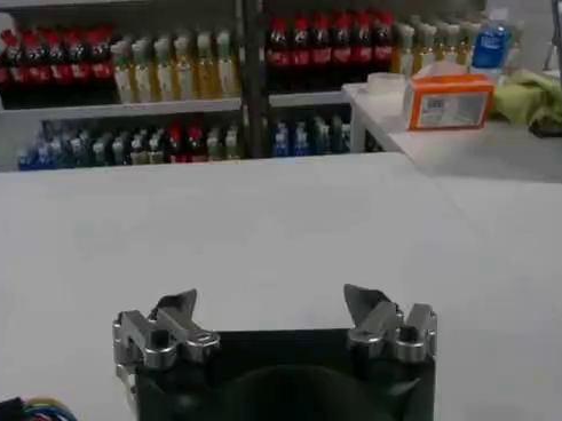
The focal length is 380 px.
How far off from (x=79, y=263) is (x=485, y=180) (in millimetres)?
558

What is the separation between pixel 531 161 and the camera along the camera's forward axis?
62.6 cm

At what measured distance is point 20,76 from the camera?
4.132 feet

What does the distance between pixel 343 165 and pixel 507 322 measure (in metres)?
0.36

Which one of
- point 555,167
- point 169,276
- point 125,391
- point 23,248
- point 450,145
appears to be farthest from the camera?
point 450,145

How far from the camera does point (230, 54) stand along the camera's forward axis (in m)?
1.29

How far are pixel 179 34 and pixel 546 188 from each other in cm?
122.9

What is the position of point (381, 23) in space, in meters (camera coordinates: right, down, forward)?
(0.336, -0.626, 1.291)

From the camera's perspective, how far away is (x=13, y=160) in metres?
1.55

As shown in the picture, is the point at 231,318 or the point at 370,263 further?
the point at 370,263

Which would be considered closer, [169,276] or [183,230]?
[169,276]

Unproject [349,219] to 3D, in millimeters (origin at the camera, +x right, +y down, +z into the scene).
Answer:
(85, 11, 478)

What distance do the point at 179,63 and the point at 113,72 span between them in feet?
0.76

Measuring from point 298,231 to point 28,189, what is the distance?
1.439 ft

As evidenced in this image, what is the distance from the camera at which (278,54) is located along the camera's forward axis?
1.28m

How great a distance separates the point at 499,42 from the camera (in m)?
0.81

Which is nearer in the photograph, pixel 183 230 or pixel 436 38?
pixel 183 230

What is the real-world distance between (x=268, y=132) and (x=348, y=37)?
413 mm

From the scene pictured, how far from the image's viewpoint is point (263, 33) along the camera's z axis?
1243 mm

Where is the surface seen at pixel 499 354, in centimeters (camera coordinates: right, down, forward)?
(17.0, 11.2, 29.9)

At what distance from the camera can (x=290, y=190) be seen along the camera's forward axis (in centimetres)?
55.2

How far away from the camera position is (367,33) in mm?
1285

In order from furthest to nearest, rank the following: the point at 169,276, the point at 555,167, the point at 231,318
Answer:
the point at 555,167 > the point at 169,276 > the point at 231,318
